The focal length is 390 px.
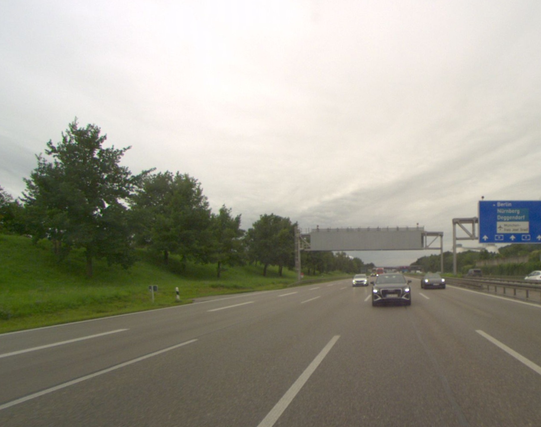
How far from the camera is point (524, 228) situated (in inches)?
1755

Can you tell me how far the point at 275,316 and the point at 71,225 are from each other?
24358mm

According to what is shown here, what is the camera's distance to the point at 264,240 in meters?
79.0

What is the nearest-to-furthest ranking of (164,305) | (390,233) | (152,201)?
(164,305) < (152,201) < (390,233)

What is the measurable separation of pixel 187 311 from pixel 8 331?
23.5 ft

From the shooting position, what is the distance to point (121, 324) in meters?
17.0

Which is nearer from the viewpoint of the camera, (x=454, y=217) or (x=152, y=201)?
(x=454, y=217)

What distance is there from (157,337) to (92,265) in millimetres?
28930

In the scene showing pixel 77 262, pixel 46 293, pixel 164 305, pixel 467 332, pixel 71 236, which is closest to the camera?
pixel 467 332

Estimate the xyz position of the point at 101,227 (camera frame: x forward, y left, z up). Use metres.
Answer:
(37.72, 12.82, -1.53)

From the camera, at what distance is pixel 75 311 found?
76.2 ft

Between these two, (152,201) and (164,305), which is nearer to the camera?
(164,305)

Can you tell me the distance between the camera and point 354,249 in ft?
212

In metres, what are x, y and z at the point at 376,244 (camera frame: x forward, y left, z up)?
(59.40, -16.54, -4.48)

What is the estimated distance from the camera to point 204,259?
55.3 m

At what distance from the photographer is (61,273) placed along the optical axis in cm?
3770

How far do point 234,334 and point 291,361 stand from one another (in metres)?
4.35

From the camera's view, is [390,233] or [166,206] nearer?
[166,206]

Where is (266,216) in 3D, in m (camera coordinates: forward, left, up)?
(81.48, -0.19, -0.75)

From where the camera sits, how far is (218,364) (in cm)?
780

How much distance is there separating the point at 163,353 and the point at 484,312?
415 inches

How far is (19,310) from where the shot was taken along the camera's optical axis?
21.0m

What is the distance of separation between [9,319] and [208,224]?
114 feet
